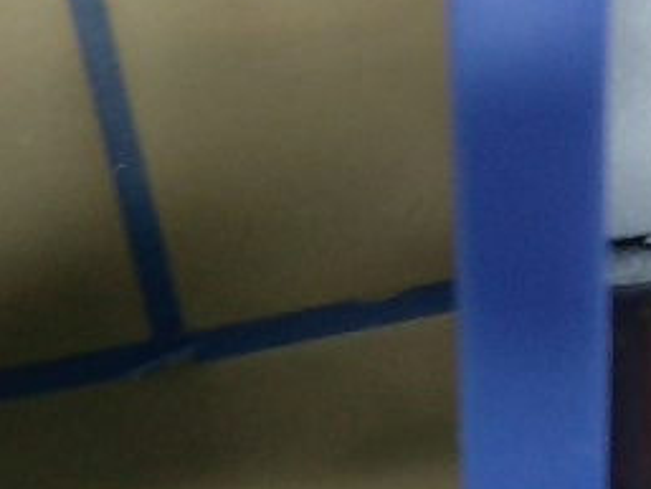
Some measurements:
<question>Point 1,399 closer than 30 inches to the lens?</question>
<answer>yes</answer>
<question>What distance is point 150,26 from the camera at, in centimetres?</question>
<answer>33.7 centimetres</answer>
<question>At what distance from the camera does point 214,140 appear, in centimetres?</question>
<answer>34.3 centimetres</answer>
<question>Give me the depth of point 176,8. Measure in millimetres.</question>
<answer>335 millimetres</answer>
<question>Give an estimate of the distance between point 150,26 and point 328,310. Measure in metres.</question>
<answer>0.096 metres</answer>
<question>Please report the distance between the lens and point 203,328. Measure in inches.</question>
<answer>14.0 inches</answer>
